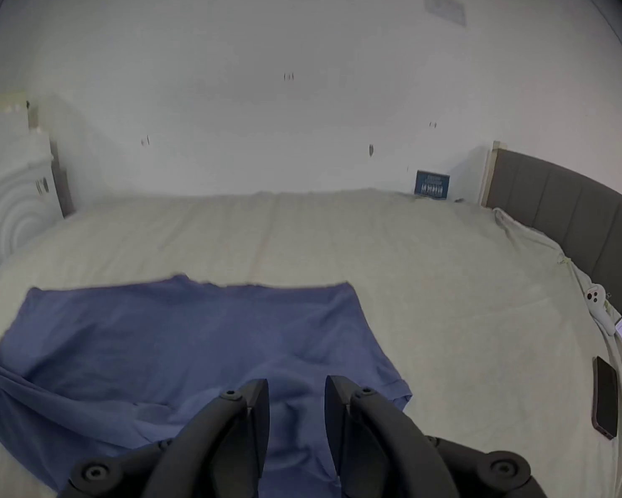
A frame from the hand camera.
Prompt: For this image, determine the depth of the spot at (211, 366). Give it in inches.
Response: 8.3 in

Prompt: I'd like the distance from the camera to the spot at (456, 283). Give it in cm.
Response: 37.0 cm

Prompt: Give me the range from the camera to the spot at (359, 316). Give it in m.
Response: 0.291 m

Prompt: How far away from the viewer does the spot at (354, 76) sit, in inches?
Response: 30.9 in

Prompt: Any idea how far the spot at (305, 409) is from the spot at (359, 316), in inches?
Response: 5.6 in

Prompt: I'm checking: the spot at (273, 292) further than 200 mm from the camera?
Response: yes

